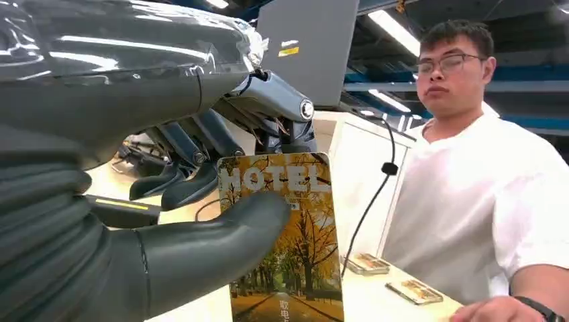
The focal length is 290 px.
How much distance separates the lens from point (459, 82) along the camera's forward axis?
2.034ft

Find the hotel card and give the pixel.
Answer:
(289, 235)

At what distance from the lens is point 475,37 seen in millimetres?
600
